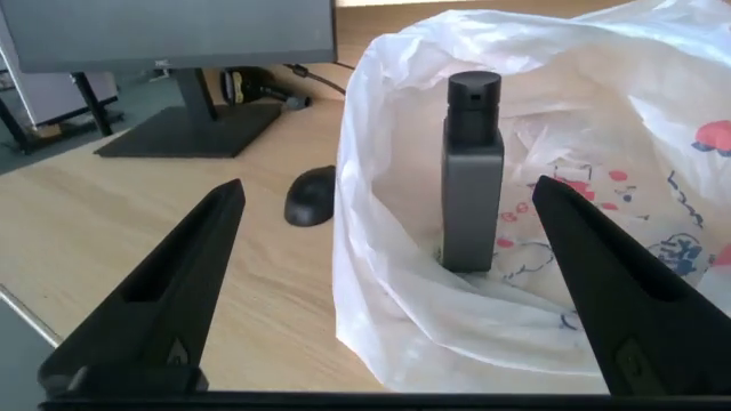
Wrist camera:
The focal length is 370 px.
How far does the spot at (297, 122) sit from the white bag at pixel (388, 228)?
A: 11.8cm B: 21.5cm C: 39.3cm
C: 39.3cm

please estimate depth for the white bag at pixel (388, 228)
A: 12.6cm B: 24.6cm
B: 24.6cm

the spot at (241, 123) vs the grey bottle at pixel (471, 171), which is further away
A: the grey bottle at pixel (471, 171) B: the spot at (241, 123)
B: the spot at (241, 123)

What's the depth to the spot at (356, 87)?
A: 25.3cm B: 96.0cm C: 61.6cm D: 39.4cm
A: 25.3cm

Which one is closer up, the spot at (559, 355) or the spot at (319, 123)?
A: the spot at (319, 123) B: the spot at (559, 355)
B: the spot at (559, 355)

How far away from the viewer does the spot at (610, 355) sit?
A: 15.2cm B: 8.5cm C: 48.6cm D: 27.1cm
B: 8.5cm

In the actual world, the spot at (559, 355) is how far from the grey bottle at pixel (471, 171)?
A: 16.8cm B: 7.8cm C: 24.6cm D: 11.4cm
D: 11.4cm

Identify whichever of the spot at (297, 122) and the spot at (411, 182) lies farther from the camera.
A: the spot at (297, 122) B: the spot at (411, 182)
A: the spot at (297, 122)

